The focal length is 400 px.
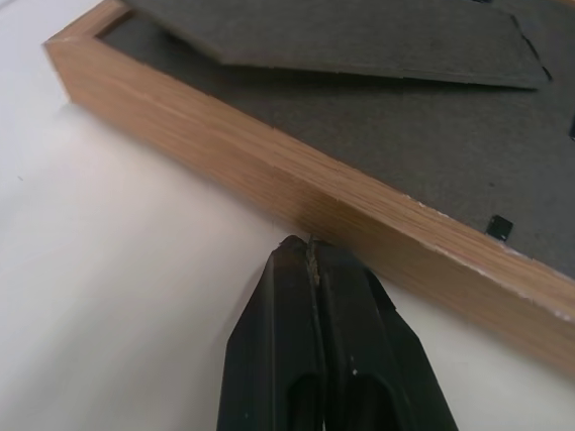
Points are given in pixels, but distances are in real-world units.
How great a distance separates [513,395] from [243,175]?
80 millimetres

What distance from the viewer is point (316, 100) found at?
0.341 feet

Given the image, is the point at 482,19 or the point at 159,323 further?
the point at 482,19

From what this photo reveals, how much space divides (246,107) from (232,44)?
0.051 ft

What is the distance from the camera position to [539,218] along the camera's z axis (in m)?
0.095

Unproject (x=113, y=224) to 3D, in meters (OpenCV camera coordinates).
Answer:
(-0.046, 0.002, 0.104)

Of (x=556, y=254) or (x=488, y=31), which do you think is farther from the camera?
(x=488, y=31)

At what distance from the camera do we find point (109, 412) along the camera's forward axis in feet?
0.276

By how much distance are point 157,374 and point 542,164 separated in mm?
108

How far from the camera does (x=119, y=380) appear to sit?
0.287 feet

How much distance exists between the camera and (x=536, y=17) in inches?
5.53

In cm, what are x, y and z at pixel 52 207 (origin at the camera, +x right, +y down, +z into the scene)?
(-6.4, -0.2, 10.6)

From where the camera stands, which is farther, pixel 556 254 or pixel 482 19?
pixel 482 19

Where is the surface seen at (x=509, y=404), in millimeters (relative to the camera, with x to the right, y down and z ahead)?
(50, 42, 89)

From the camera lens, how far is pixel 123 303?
0.096 meters

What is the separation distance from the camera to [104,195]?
107 mm

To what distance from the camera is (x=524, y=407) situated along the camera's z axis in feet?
0.293

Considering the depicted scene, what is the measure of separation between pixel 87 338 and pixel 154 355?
0.017m

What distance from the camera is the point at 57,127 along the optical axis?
0.116m

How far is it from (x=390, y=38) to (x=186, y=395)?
0.104 m

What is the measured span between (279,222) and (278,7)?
0.056 meters
